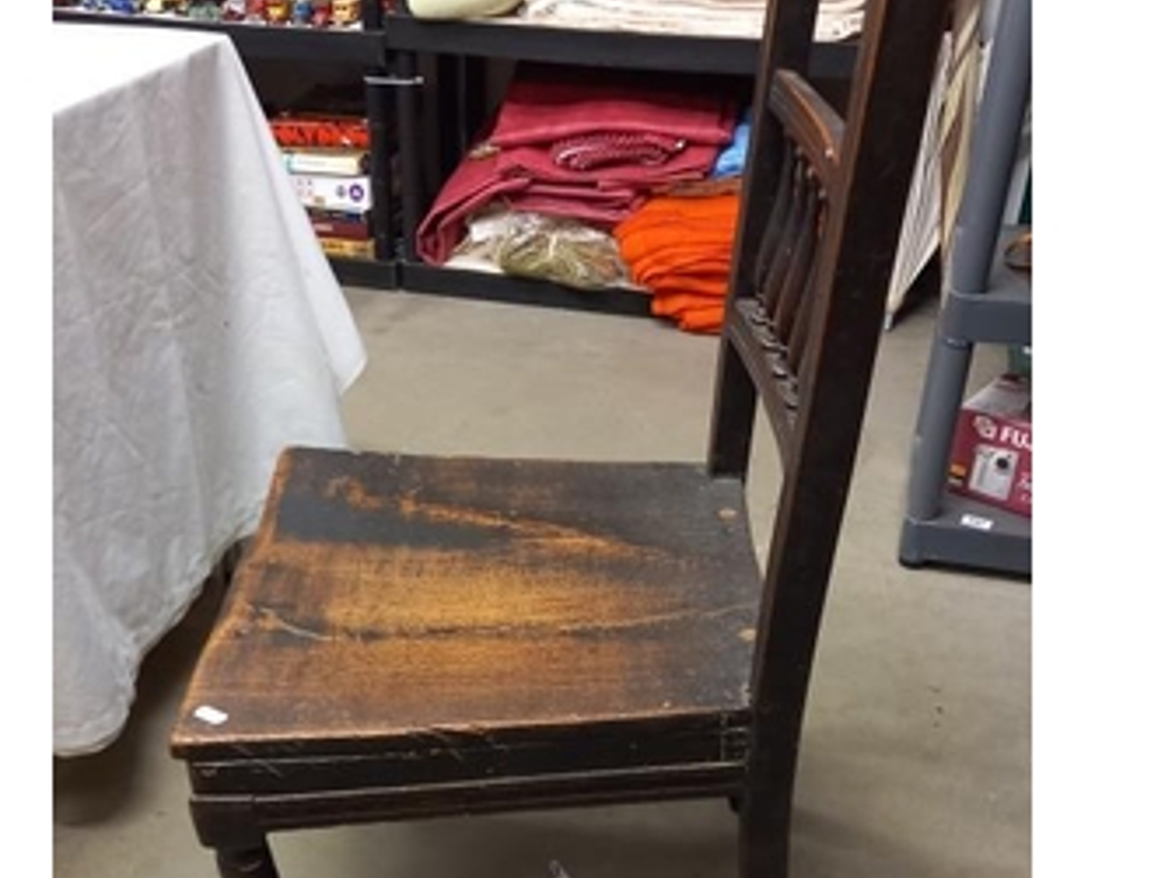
How much is the distance from the red and white box at (995, 445) to the folded blanket at (669, 1)? Measure in m. Digits only.
0.80

How far into the scene is the orange folded blanket at (683, 253), counting from the camera? Measure in m. Digits only.
2.17

From this vantage point, how far off is the folded blanket at (669, 1)? Measure in m. Digits only.
2.07

In terms of distance from the camera, does the red and white box at (995, 445) exceed pixel (299, 746)? (yes/no)
yes

between pixel (439, 222) and pixel (281, 771) which is further from camera
pixel (439, 222)

For this image, determine the depth of the red folded blanket at (579, 152). Measure in m. Digits only.
2.20

How far does pixel (407, 29) lie from the point of view of this shot? Measure in m. Digits only.
2.16

